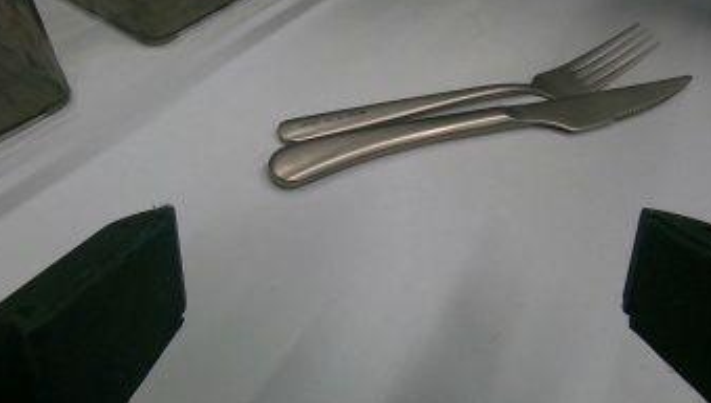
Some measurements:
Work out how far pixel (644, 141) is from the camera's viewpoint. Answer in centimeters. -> Looks like 21.4 cm.
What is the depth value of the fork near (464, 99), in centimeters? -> Somewhere near 21.2 cm.
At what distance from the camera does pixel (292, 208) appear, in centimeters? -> 16.8 cm or so.
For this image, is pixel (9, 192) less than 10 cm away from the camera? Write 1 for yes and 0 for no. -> 0
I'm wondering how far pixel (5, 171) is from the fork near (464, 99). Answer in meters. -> Somewhere around 0.187 m.
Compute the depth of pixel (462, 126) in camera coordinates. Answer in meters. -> Close to 0.198 m.
